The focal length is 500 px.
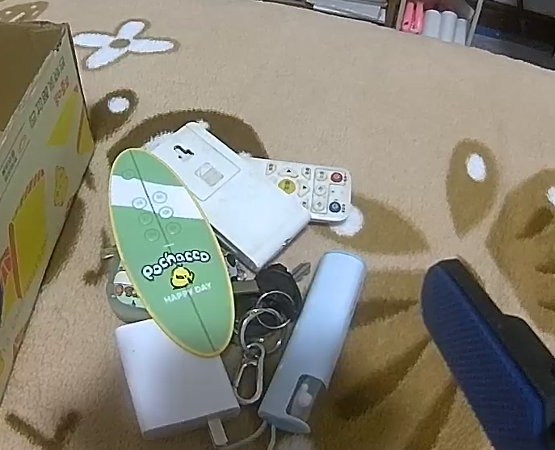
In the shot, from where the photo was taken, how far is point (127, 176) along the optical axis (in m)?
0.301

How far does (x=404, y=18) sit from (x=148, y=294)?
3.502ft

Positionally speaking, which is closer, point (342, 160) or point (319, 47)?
point (342, 160)

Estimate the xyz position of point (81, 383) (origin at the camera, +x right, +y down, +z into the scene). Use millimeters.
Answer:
(-106, 94, 258)

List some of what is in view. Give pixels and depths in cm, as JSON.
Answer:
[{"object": "green oval Pochacco board", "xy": [169, 254], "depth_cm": 27.7}, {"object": "bed", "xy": [495, 101], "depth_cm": 43.2}, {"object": "pale blue cylinder", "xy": [313, 335], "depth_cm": 27.1}, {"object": "white power bank", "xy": [174, 378], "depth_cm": 24.5}, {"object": "remote control", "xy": [313, 188], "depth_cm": 33.3}, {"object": "white flat case", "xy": [245, 197], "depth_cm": 31.1}]

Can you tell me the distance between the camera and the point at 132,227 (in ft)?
0.928

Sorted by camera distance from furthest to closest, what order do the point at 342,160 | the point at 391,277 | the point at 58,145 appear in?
the point at 342,160 > the point at 391,277 > the point at 58,145

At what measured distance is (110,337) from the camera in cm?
27.8

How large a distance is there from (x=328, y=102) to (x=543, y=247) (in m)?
0.214

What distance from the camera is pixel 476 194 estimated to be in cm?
35.9

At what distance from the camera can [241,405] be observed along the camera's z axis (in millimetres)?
263

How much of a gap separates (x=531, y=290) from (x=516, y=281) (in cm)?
1.3

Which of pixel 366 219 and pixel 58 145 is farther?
pixel 366 219

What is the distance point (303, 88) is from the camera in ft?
1.377

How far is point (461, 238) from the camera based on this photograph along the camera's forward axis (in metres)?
0.336

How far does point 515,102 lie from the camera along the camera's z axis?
0.435 m

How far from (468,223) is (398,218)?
53mm

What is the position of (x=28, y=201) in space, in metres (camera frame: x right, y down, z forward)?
(-0.136, -0.009, 0.251)
